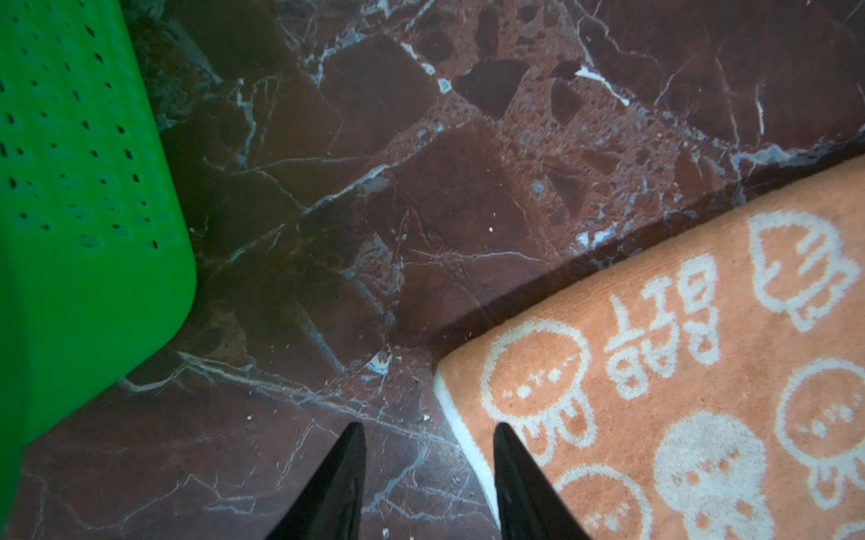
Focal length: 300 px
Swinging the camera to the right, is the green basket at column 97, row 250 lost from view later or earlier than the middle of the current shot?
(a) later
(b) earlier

(b) earlier

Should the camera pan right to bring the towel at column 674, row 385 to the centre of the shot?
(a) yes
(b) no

(a) yes

